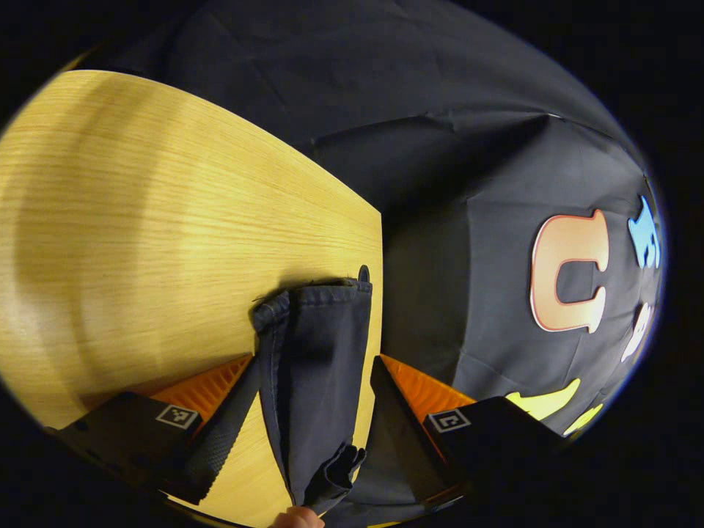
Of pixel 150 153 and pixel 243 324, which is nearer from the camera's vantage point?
pixel 150 153

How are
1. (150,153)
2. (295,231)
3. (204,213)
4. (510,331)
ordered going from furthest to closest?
(510,331) > (295,231) > (204,213) > (150,153)

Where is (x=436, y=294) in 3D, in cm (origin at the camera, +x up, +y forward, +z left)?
(-6.5, 42.8, -16.4)

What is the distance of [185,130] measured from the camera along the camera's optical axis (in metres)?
0.089

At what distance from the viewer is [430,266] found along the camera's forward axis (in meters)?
0.438

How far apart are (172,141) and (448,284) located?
17.90 inches

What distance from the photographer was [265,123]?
438 mm

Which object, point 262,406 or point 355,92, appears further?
point 355,92

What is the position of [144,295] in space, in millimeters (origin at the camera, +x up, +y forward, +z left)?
(-17, 79, 98)

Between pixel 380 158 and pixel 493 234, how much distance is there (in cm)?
30.7

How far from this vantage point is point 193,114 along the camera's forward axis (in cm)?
9.0

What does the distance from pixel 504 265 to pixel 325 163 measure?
483 mm

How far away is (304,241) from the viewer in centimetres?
21.5

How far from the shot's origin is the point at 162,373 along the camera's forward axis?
3.16 inches

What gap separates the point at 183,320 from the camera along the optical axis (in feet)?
0.325

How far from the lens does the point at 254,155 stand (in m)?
0.147

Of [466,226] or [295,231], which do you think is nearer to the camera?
[295,231]

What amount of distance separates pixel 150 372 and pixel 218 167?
5.61 inches

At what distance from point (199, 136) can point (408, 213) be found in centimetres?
42.2

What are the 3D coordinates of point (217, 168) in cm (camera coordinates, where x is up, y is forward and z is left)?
(6.9, 11.8, 8.2)

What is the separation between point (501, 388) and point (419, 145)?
0.613 meters

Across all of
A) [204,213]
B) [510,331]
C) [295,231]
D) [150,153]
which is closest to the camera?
[150,153]

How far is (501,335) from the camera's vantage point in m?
0.373
